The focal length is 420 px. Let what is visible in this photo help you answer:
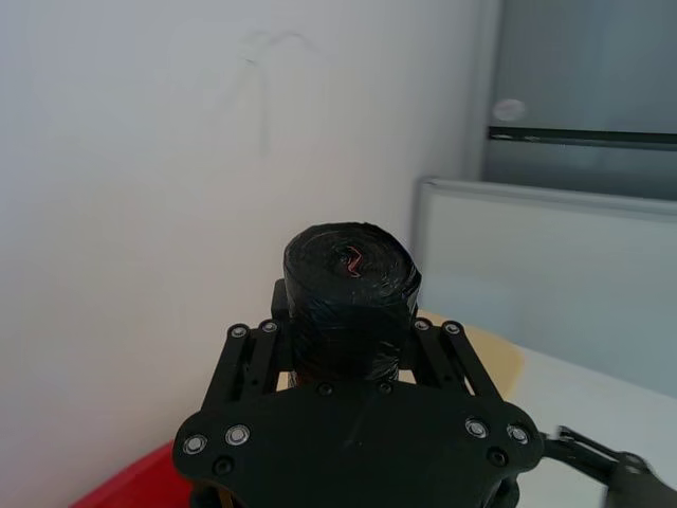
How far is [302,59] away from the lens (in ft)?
1.721

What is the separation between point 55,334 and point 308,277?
1.087 feet

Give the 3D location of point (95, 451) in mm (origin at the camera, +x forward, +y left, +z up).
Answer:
(413, 244, -193)

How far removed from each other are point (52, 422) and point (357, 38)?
59.4 cm

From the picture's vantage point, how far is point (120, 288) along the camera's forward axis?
0.397 meters

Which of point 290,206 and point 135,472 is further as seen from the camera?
point 290,206

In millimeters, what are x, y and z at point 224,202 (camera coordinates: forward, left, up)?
(477, 131, 64)

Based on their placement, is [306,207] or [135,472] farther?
[306,207]

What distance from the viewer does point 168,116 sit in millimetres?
399

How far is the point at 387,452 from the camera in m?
0.097

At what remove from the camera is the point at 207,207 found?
45.9 cm

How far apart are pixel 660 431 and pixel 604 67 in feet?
2.202

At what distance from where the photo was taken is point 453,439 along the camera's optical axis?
100 millimetres

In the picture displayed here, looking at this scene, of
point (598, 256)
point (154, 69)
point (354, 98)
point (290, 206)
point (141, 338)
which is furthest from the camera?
point (598, 256)

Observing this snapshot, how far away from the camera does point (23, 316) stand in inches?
13.27

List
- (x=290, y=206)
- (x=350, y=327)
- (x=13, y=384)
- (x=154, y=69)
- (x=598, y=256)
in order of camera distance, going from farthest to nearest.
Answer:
(x=598, y=256) > (x=290, y=206) > (x=154, y=69) > (x=13, y=384) > (x=350, y=327)

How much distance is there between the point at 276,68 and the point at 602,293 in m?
0.640

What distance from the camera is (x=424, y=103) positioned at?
2.664ft

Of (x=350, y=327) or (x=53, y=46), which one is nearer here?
(x=350, y=327)

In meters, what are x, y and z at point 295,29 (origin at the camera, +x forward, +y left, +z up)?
(0.505, 0.053, 0.280)

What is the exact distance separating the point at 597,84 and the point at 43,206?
3.111 ft

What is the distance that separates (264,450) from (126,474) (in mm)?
334

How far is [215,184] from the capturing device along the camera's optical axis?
18.13 inches
